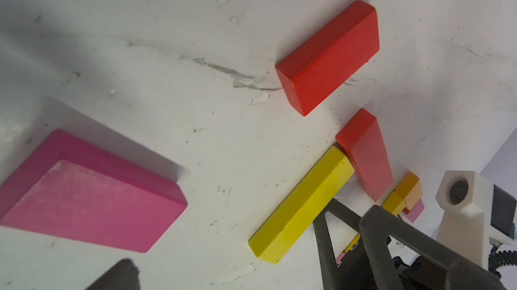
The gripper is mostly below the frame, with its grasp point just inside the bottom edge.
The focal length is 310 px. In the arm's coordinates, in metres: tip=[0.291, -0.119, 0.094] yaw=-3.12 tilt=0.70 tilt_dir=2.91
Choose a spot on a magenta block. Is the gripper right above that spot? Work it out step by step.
Magenta block: at (80, 194)
Where the gripper would land: (190, 135)
Offset right in the picture ≈ -0.045 m
Offset up in the picture ≈ 0.009 m, after correcting for the viewing angle (in raw pixels, the point is below the landing spot)
Picture right, in the arm's axes = (cos(yaw), sin(yaw)) = (cos(-3.12), sin(-3.12)) = (-1.000, -0.022)
Picture up, in the arm's axes = (-sin(yaw), cos(yaw)) = (0.022, -1.000)
Move = offset right × picture right + offset up × picture up = -0.045 × (-1.000, -0.022) + 0.009 × (0.022, -1.000) = (0.045, -0.008) m
New position = tip + move = (0.291, -0.119) + (0.045, -0.008) = (0.336, -0.127) m
Distance to move = √(0.045² + (-0.008)²) = 0.046 m
Lined up (within 0.02 m)? 0.046 ≥ 0.02, so no
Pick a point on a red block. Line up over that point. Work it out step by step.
Red block: at (326, 60)
Where the gripper would land: (190, 135)
Offset right in the picture ≈ 0.069 m
Offset up in the picture ≈ 0.020 m
Picture right, in the arm's axes = (cos(yaw), sin(yaw)) = (cos(-3.12), sin(-3.12)) = (-1.000, -0.022)
Picture up, in the arm's axes = (-sin(yaw), cos(yaw)) = (0.022, -1.000)
Move = offset right × picture right + offset up × picture up = 0.069 × (-1.000, -0.022) + 0.020 × (0.022, -1.000) = (-0.069, -0.022) m
New position = tip + move = (0.291, -0.119) + (-0.069, -0.022) = (0.222, -0.141) m
Distance to move = √((-0.069)² + (-0.022)²) = 0.072 m
Lined up to begin with (within 0.02 m)? 0.072 ≥ 0.02, so no
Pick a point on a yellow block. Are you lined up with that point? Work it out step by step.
Yellow block: at (295, 213)
Where the gripper would land: (190, 135)
Offset right in the picture ≈ 0.051 m
Offset up in the picture ≈ -0.088 m
Picture right, in the arm's axes = (cos(yaw), sin(yaw)) = (cos(-3.12), sin(-3.12)) = (-1.000, -0.022)
Picture up, in the arm's axes = (-sin(yaw), cos(yaw)) = (0.022, -1.000)
Move = offset right × picture right + offset up × picture up = 0.051 × (-1.000, -0.022) + (-0.088) × (0.022, -1.000) = (-0.053, 0.087) m
New position = tip + move = (0.291, -0.119) + (-0.053, 0.087) = (0.238, -0.032) m
Distance to move = √((-0.053)² + 0.087²) = 0.102 m
Lined up (within 0.02 m)? 0.102 ≥ 0.02, so no
